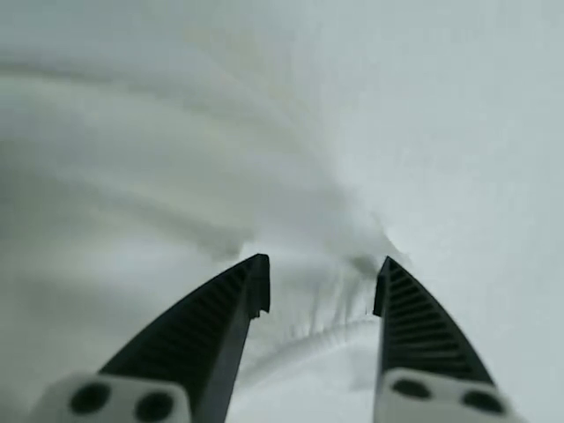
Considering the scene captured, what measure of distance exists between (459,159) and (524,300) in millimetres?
71

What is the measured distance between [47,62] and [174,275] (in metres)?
0.095

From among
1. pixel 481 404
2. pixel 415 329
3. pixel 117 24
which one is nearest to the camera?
pixel 481 404

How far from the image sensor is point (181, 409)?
7.3 centimetres

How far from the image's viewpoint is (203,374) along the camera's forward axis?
8.3 centimetres

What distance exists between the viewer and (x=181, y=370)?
0.275 ft

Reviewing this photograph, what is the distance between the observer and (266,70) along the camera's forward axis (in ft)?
0.475

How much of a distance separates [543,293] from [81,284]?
0.651 feet

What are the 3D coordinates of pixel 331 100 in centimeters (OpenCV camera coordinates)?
(2.0, -3.9, 14.7)

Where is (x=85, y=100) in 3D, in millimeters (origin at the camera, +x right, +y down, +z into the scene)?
(-71, -39, 149)

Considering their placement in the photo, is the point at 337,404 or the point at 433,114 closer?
the point at 433,114

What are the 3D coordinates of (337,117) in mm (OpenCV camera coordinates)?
(23, -33, 149)

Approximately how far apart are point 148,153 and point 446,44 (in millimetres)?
116

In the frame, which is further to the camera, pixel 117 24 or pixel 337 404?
pixel 337 404

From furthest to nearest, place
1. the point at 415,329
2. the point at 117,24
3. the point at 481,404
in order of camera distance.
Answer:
the point at 117,24, the point at 415,329, the point at 481,404

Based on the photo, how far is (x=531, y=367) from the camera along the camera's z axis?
18.3 centimetres

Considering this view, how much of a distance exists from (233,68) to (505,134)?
0.104 metres

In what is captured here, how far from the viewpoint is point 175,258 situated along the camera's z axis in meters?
0.170

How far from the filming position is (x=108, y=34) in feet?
0.468

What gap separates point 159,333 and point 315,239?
0.085 metres

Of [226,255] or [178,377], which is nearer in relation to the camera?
[178,377]

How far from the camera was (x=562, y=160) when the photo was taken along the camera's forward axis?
0.152 meters

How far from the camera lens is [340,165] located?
155 mm
